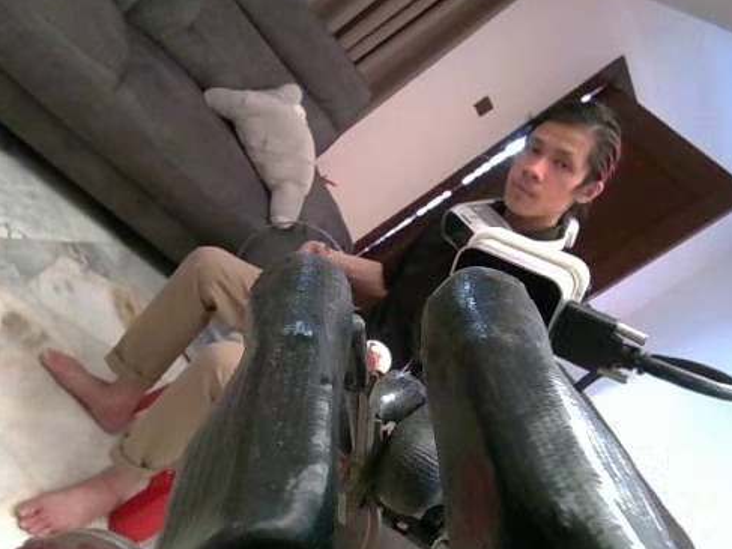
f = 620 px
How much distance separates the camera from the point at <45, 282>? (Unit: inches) ~50.9 in
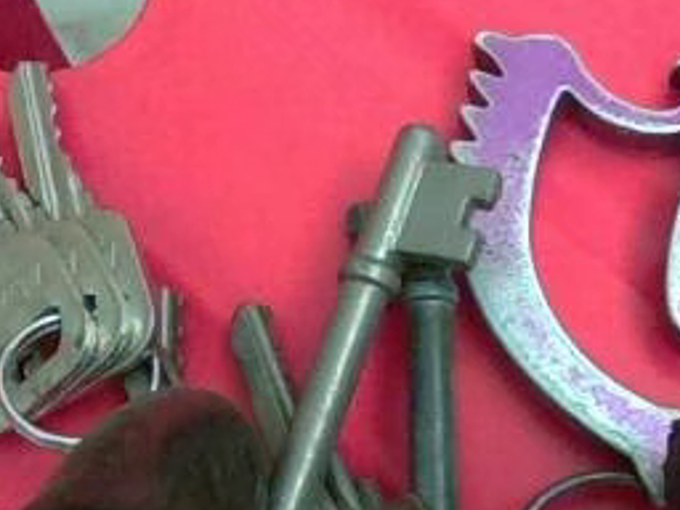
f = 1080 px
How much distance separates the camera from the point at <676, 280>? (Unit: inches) ~4.5 in
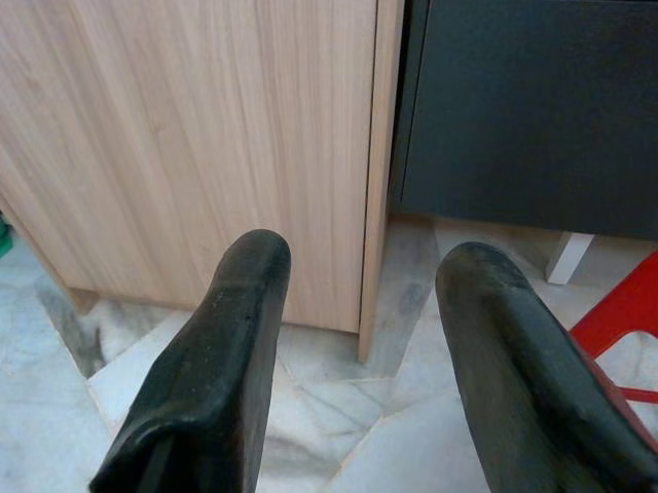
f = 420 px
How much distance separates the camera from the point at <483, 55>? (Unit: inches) ~19.5 in
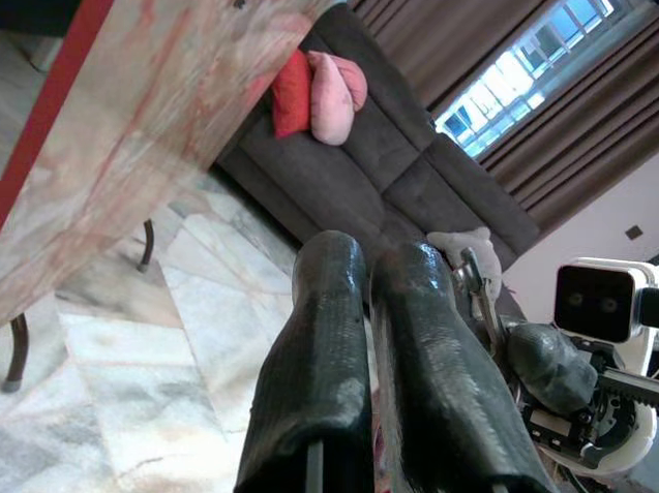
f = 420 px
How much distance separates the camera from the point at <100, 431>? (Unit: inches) ~31.4 in
